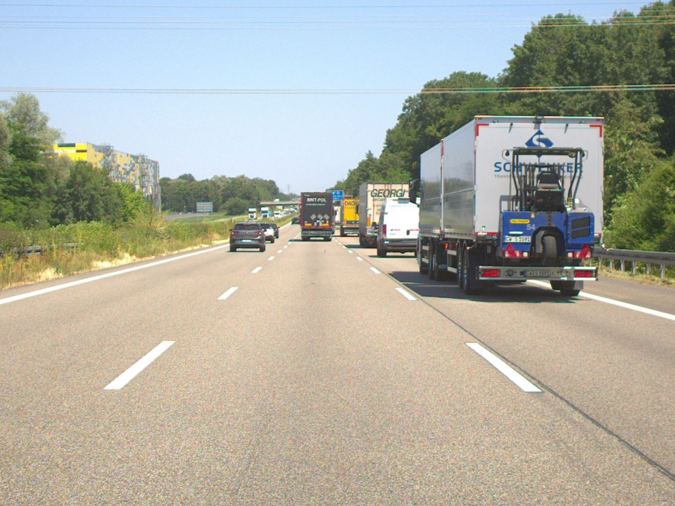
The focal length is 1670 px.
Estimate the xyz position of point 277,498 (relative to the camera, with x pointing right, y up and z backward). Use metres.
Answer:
(-0.33, -1.34, -9.20)

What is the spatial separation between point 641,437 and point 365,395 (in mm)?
3297

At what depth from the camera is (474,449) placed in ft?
36.8

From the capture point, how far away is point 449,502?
359 inches

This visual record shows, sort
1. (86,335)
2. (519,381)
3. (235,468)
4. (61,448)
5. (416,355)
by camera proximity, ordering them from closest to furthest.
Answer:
1. (235,468)
2. (61,448)
3. (519,381)
4. (416,355)
5. (86,335)

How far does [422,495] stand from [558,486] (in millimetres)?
866

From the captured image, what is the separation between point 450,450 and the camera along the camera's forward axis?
36.8ft

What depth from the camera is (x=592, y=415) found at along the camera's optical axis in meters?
13.2

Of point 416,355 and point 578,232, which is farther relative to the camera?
point 578,232

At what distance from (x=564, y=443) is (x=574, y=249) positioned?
1907cm

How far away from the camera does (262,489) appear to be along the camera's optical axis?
31.1 feet

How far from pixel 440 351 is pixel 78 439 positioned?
8.39 m

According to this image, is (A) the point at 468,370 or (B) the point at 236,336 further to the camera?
(B) the point at 236,336

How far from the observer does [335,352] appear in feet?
63.4

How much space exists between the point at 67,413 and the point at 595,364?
6894 mm

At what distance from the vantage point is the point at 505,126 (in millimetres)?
31791

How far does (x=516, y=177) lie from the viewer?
3182cm

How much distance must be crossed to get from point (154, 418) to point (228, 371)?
392 centimetres

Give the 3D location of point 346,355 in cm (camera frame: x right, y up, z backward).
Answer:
(10, -115, -1899)

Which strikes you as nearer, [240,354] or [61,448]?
[61,448]

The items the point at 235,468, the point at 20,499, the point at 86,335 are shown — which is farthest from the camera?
the point at 86,335

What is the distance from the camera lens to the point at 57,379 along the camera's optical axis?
15797mm

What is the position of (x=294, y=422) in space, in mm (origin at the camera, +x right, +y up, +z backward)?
(-319, -1268, -12592)
